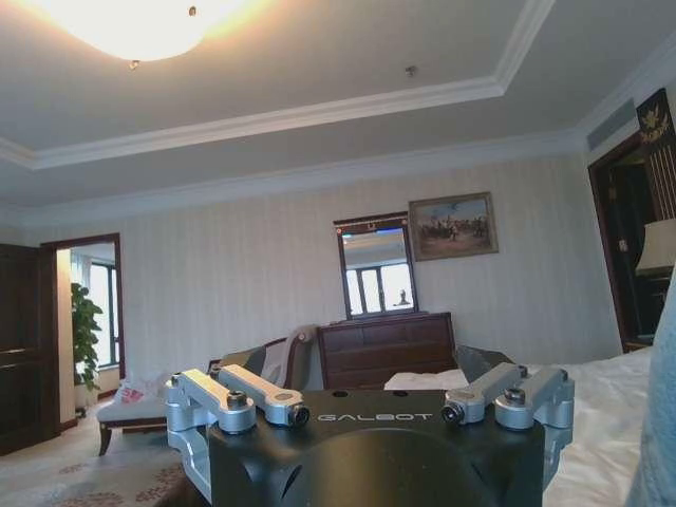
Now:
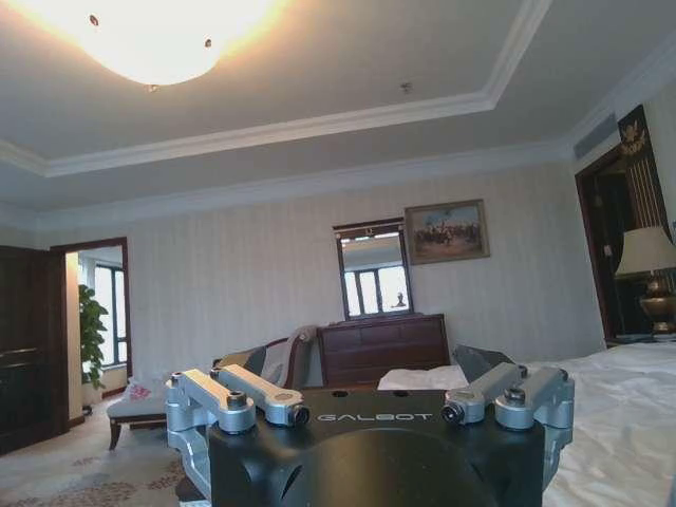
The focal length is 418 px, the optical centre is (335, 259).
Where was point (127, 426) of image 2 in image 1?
[118, 430]
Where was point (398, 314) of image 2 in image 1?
[402, 312]
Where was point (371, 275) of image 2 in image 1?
[373, 272]
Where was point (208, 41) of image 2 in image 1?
[192, 9]
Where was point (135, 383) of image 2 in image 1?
[127, 386]
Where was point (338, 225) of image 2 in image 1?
[339, 220]
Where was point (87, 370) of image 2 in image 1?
[80, 371]
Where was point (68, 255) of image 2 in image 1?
[59, 252]
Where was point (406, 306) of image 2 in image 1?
[410, 305]
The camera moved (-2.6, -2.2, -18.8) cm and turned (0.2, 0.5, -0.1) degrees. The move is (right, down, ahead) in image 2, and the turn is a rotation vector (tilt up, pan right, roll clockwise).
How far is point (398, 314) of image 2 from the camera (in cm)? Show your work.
Same point in image 1: (402, 312)
Lens distortion: small
Without the rotation = (402, 312) rotated by (-0.2, -0.5, 0.1) degrees = (398, 314)
Disparity in x = 398 − 398 = 0 px, too small to triangulate
Depth ≈ 424.9 cm
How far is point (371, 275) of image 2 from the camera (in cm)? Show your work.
Same point in image 1: (373, 272)
Lens distortion: small
Without the rotation = (373, 272) rotated by (-0.2, -0.5, 0.1) degrees = (369, 274)
Disparity in x = 369 − 371 = -2 px, too small to triangulate
Depth ≈ 431.8 cm
